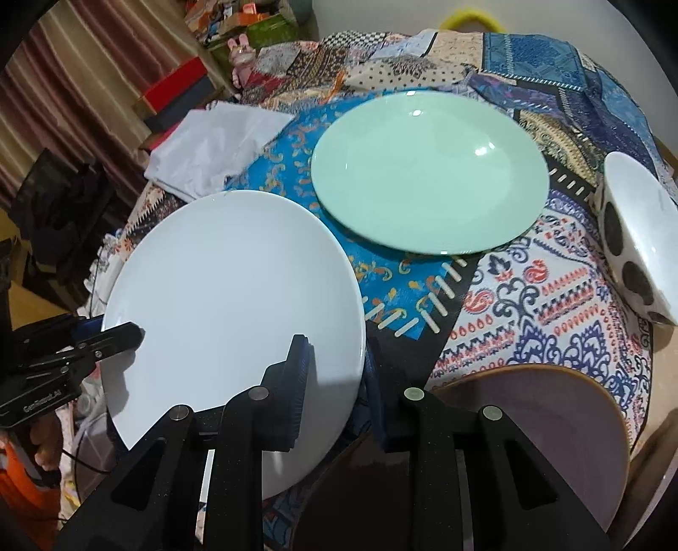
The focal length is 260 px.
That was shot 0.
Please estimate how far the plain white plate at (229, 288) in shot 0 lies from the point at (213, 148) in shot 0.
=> 0.512 m
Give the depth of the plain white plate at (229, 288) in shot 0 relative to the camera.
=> 0.157 m
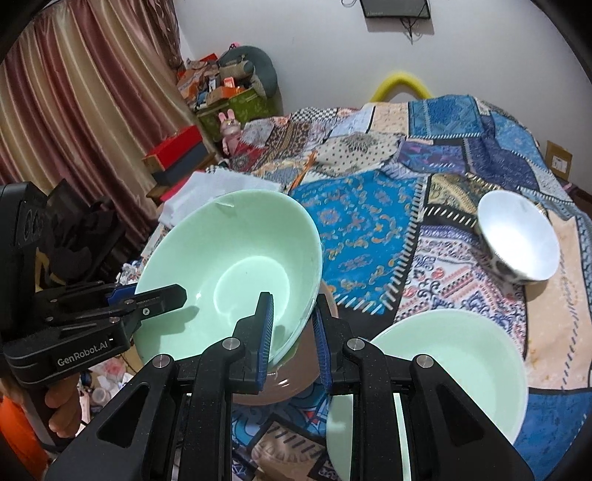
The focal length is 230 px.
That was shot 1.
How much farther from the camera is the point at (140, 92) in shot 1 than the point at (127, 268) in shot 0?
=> 0.882 m
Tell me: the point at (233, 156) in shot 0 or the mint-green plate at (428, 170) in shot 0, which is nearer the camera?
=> the mint-green plate at (428, 170) in shot 0
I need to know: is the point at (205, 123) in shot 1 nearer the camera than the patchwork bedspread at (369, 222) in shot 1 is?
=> nope
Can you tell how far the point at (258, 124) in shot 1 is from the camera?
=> 0.858 m
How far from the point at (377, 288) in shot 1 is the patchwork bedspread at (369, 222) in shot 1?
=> 0.107 m
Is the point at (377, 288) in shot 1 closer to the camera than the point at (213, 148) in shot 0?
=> yep
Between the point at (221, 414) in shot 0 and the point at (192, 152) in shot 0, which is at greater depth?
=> the point at (192, 152) in shot 0
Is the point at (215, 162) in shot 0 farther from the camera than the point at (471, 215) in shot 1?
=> yep
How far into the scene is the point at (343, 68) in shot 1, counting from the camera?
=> 1.094 m
